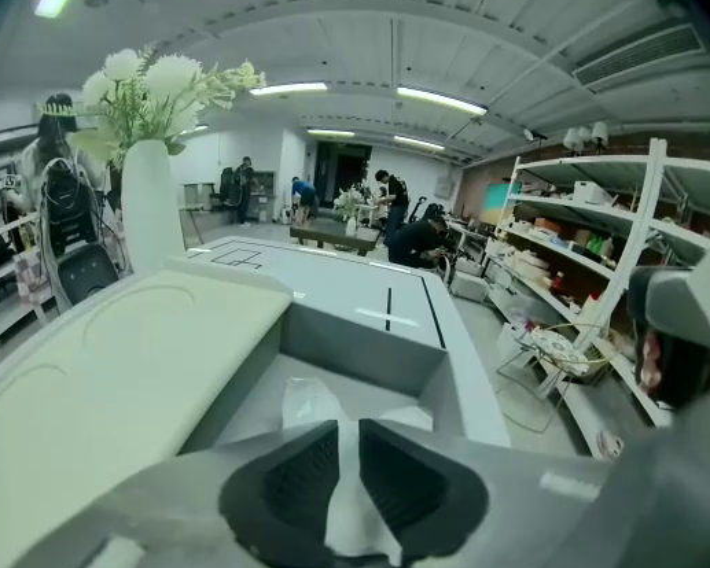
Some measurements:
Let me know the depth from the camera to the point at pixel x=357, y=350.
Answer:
Approximately 15.3 cm
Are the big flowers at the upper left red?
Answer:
No, they're white.
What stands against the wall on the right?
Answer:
White shelving
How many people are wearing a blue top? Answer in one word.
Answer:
One
